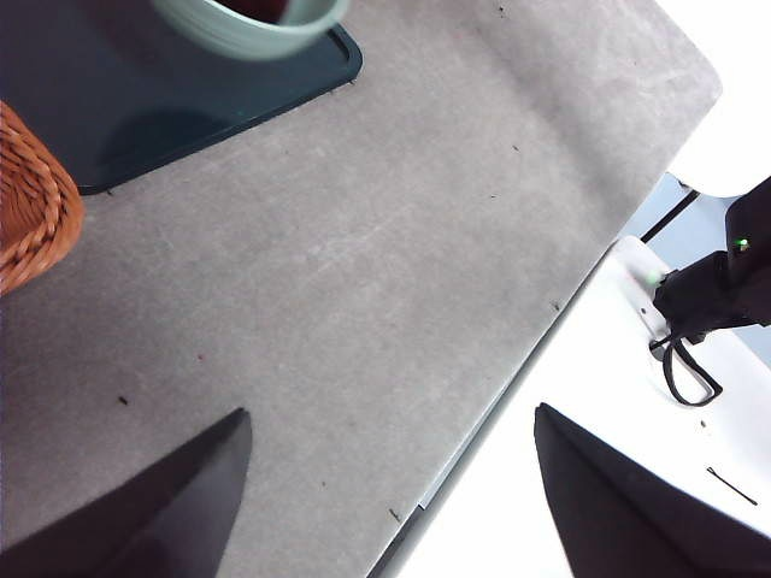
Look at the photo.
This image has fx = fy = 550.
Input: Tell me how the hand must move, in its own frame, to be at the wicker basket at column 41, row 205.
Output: left 15.5 cm, up 2.2 cm, forward 13.3 cm
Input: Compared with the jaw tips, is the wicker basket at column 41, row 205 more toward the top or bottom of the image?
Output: top
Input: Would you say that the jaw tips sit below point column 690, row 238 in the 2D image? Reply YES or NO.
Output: YES
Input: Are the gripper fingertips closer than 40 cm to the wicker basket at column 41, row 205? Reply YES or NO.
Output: YES
